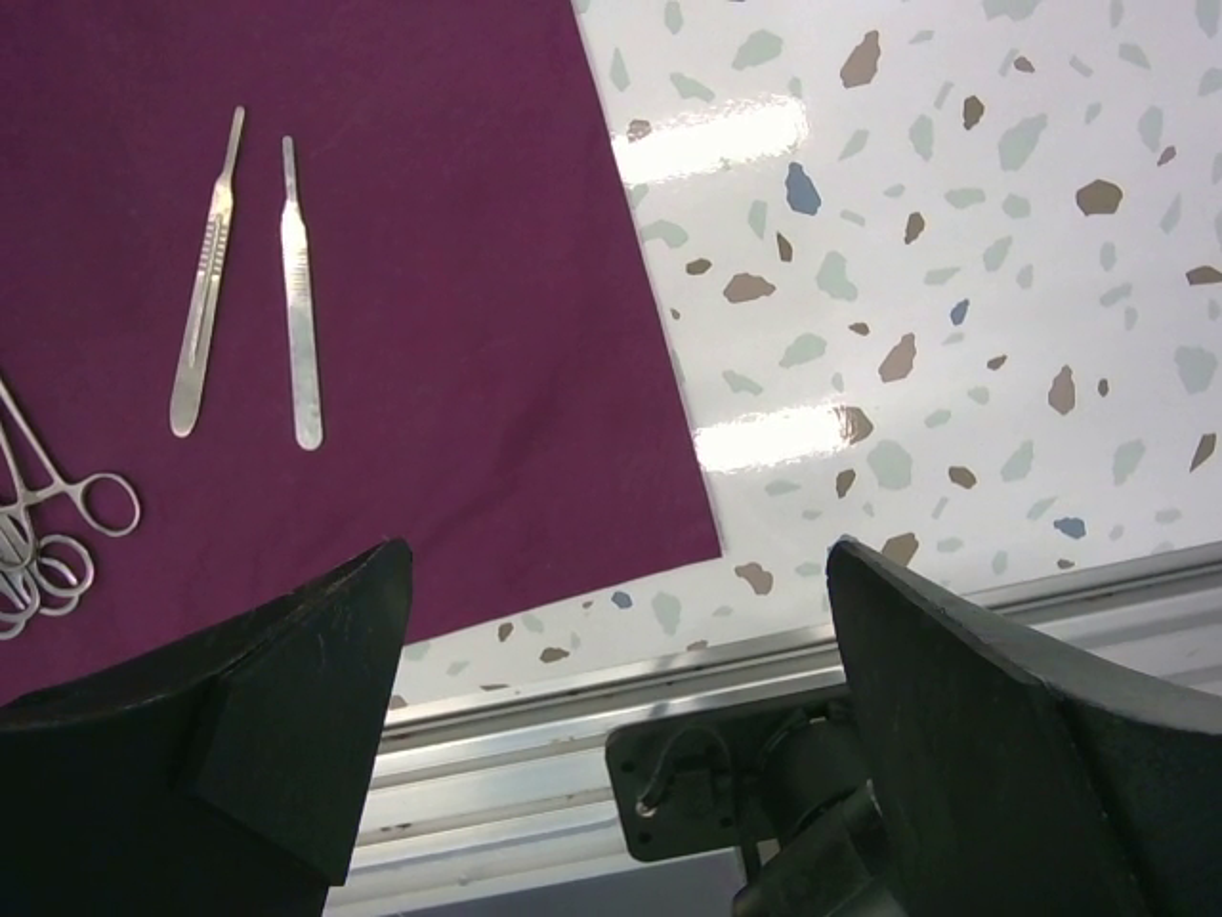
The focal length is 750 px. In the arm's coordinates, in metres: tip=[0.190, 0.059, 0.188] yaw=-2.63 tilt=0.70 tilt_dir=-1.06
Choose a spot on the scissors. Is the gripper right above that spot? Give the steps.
Scissors: at (14, 514)
Where the gripper would land: (626, 437)
Error right in the image ≈ -0.268 m
Error up in the image ≈ -0.032 m
Image right, in the arm's axes = (cos(yaw), sin(yaw)) = (cos(-2.63), sin(-2.63)) = (-0.872, -0.490)
Image up, in the arm's axes = (-sin(yaw), cos(yaw)) = (0.490, -0.872)
Move = error right × image right + error up × image up = -0.268 × (-0.872, -0.490) + (-0.032) × (0.490, -0.872) = (0.218, 0.159) m
Target = tip + move = (0.190, 0.059) + (0.218, 0.159) = (0.408, 0.218) m
Length of the move = √(0.218² + 0.159²) = 0.270 m
Lined up (within 0.02 m)? 0.270 ≥ 0.02, so no
